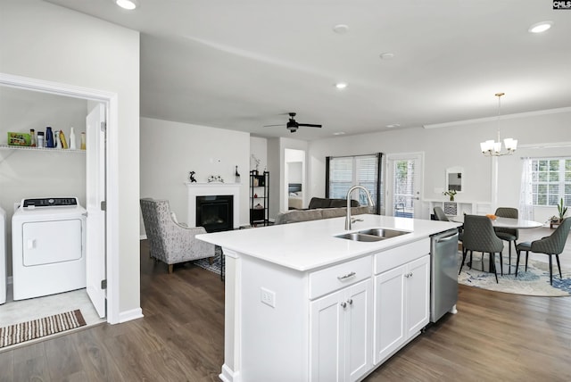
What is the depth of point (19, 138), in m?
3.590
